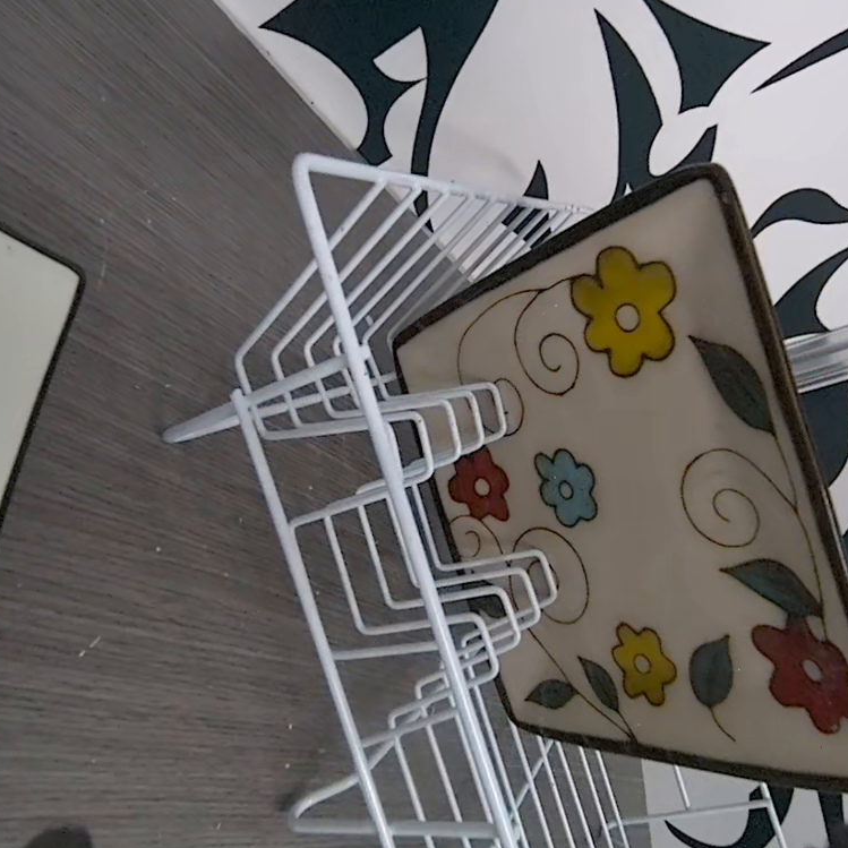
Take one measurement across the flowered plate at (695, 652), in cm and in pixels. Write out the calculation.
Real size ≈ 21.3 cm
Opposite edges: (550, 239), (710, 769)
Size in pixels = √((710 - 550)² + (769 - 239)²) = 554 px
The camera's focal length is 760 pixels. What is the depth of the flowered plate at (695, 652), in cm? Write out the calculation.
Depth = focal length × real size / size in pixels = 760 × 21.3 / 554 = 29.2 cm
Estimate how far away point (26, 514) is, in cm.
24.3
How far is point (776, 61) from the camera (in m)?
0.489
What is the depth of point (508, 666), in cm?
41.0
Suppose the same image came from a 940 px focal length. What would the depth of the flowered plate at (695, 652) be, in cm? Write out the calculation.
Depth = focal length × real size / size in pixels = 940 × 21.3 / 554 = 36.1 cm
